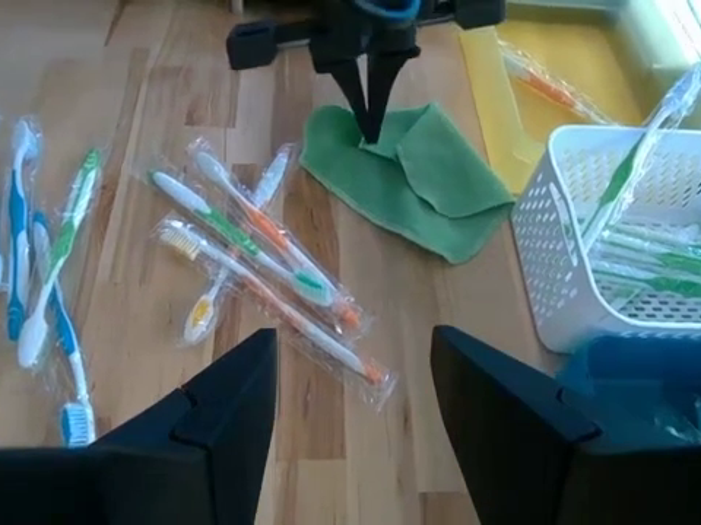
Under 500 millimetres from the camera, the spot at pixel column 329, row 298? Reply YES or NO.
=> YES
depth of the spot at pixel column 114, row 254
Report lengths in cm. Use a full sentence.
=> The range from the camera to the spot at pixel column 114, row 254 is 33.2 centimetres.
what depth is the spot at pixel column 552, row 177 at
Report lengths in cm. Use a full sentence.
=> Measured from the camera, the spot at pixel column 552, row 177 is 32.2 centimetres away.
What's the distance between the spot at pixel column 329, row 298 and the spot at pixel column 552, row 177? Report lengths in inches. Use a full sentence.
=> The Euclidean distance from the spot at pixel column 329, row 298 to the spot at pixel column 552, row 177 measures 6.7 inches.
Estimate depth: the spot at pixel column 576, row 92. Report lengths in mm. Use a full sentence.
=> The z-distance from the camera to the spot at pixel column 576, row 92 is 471 millimetres.
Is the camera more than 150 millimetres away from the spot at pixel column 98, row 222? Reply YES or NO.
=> YES
